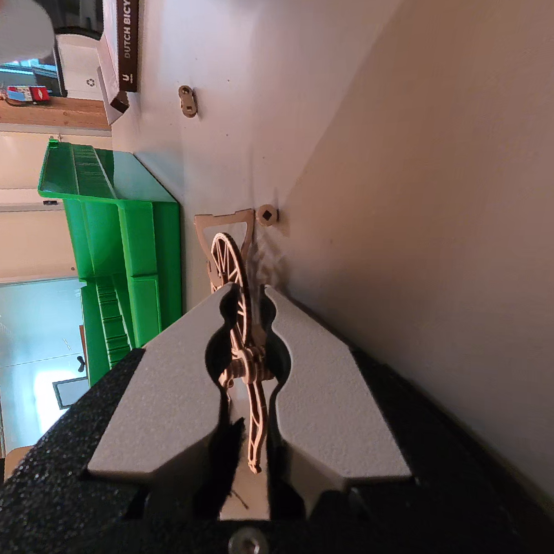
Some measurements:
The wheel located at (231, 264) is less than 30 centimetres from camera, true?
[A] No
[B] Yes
B

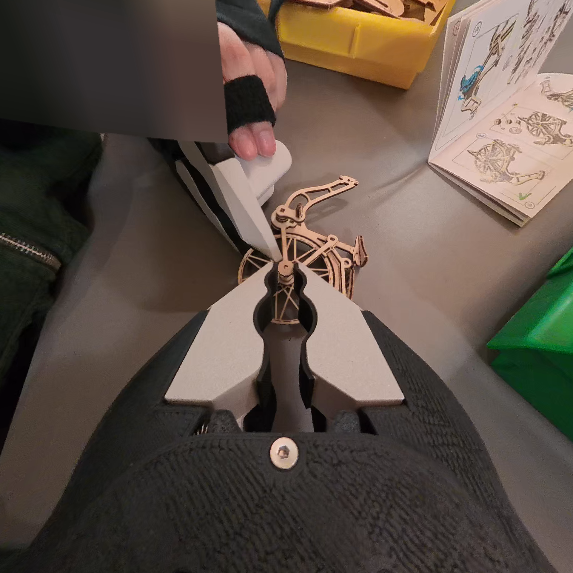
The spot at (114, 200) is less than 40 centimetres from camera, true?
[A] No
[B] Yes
B

